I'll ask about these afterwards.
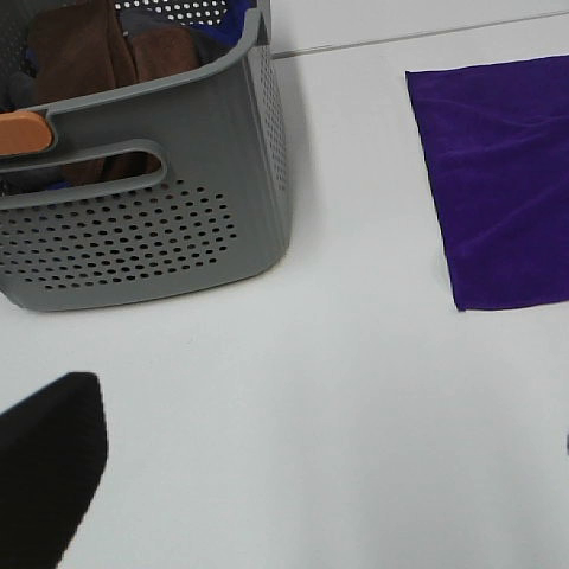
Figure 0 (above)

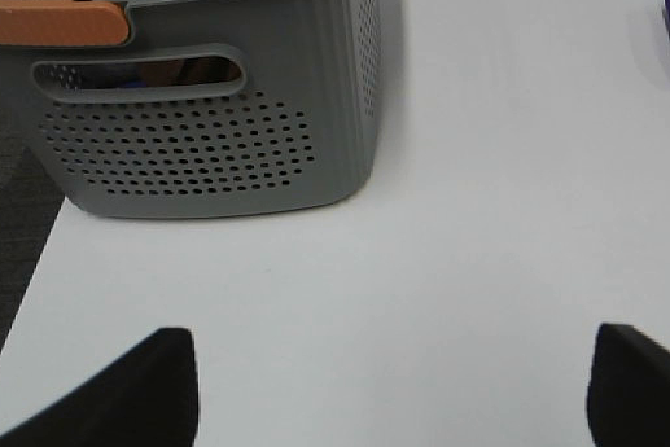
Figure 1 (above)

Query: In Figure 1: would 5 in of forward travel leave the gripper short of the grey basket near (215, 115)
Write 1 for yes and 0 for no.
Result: 1
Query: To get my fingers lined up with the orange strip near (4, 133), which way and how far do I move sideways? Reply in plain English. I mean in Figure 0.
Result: Taken left-right from the claw, the orange strip near (4, 133) is located 7.1 in to the left.
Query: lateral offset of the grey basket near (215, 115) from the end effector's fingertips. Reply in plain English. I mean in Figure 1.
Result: The left-right offset of the grey basket near (215, 115) with respect to the end effector is 4.1 in to the left.
